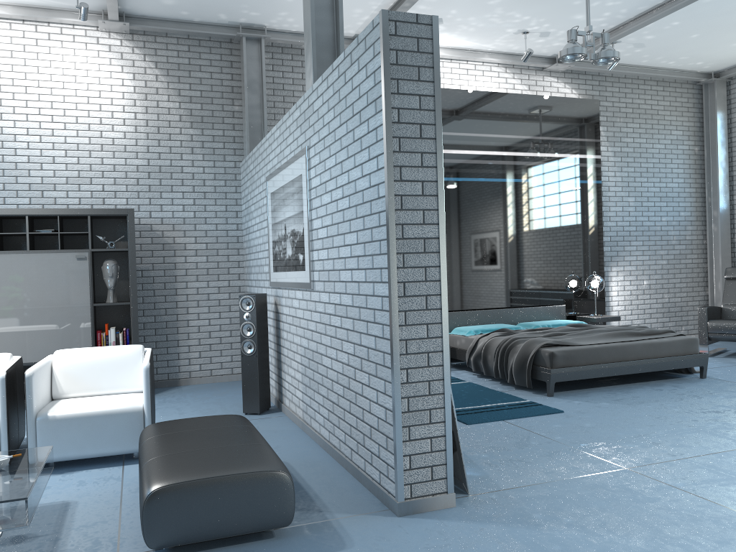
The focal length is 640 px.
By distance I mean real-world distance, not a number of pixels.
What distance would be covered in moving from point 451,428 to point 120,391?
269cm

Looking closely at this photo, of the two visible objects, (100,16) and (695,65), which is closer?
(100,16)

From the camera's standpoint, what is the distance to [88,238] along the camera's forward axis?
6600 mm

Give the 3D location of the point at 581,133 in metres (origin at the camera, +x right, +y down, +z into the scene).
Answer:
(2.96, -1.97, 8.82)

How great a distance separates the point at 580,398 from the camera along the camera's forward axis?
5.75m

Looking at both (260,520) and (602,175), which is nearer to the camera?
(260,520)

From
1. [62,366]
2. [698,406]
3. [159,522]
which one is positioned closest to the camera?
[159,522]

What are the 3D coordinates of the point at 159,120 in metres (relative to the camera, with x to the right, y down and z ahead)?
(-2.30, -1.72, 7.06)

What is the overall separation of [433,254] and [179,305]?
4.62 m

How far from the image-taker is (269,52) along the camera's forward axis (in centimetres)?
748

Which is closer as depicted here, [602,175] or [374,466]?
[374,466]

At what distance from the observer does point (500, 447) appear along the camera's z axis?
169 inches

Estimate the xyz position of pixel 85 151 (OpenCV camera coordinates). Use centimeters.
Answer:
(-301, -133, 680)

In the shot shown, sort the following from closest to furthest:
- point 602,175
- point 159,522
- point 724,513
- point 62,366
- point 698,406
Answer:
1. point 159,522
2. point 724,513
3. point 62,366
4. point 698,406
5. point 602,175

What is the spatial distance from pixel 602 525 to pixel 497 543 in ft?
1.78

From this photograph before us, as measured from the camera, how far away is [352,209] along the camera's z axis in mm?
3661

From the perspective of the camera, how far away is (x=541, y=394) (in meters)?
6.00

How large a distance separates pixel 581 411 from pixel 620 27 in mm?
4791

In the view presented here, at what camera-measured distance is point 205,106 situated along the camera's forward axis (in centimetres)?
723

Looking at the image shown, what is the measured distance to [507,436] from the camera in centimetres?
455

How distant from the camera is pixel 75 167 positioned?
676 cm

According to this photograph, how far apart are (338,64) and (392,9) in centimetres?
338

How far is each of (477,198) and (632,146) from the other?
280 centimetres
